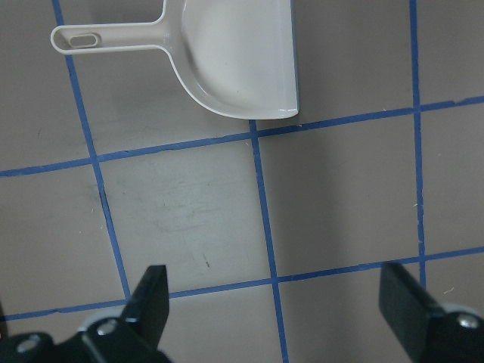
The dustpan seen at column 235, row 60 is on the left or the right of the end effector? left
how far ahead of the gripper tips is the dustpan seen at column 235, row 60 along its axis
Measure in centimeters. 36.1 centimetres
